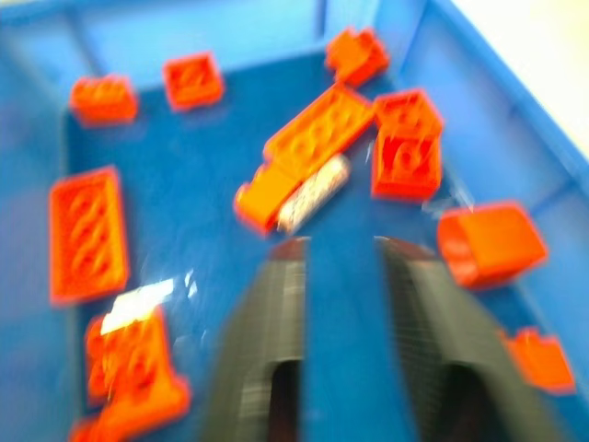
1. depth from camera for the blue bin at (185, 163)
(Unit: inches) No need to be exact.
8 in
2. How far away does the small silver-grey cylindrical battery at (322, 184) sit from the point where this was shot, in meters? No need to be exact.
0.19 m
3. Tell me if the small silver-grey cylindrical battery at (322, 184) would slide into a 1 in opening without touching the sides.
Yes
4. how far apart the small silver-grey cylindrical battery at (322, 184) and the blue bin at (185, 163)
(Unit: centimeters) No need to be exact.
8 cm
